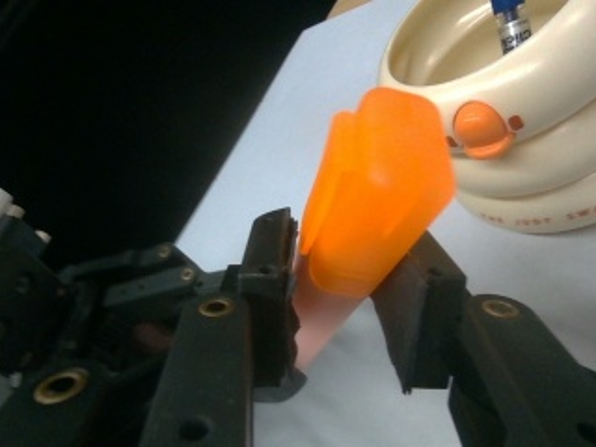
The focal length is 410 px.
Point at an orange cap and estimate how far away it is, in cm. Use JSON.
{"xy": [382, 185], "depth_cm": 6.6}
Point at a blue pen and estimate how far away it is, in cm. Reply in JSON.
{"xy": [509, 32], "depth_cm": 16.5}
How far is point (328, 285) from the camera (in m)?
0.093
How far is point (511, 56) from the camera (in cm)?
12.8
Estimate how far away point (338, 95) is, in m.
0.407
